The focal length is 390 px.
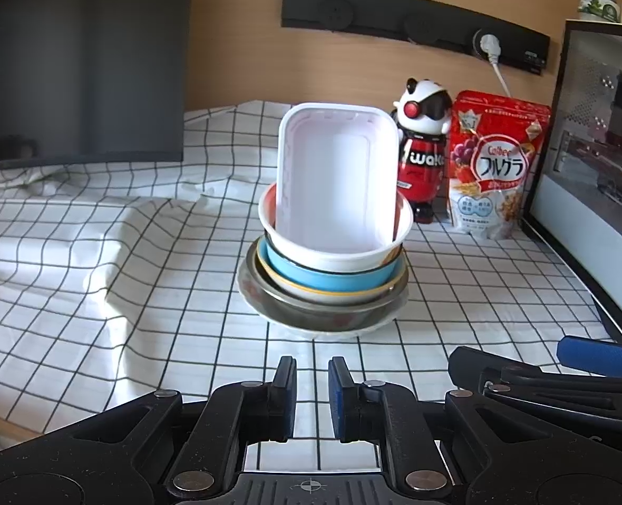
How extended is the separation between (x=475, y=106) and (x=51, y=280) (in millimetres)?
663

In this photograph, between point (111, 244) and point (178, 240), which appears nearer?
point (111, 244)

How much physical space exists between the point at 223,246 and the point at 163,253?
85 mm

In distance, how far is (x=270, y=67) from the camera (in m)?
0.634

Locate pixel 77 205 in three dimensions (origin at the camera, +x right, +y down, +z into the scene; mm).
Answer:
(-348, -74, 516)

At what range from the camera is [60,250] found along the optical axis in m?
0.450

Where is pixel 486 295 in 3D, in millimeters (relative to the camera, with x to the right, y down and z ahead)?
(240, 57, 501)

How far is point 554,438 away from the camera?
2.45 inches

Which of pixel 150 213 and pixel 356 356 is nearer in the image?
pixel 356 356

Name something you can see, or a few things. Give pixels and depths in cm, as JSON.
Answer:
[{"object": "white rectangular tray", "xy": [334, 171], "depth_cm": 41.6}, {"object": "checked cloth", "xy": [45, 250], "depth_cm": 44.8}]

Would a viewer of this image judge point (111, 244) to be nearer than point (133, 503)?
No

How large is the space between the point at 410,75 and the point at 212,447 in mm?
706

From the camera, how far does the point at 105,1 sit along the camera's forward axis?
46.2 cm

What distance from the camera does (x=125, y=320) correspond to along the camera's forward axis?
380 mm

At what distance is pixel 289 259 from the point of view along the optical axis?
0.358 m

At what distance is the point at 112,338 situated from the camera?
36.5 cm

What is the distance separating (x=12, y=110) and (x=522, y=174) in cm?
91.1

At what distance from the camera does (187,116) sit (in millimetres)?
628
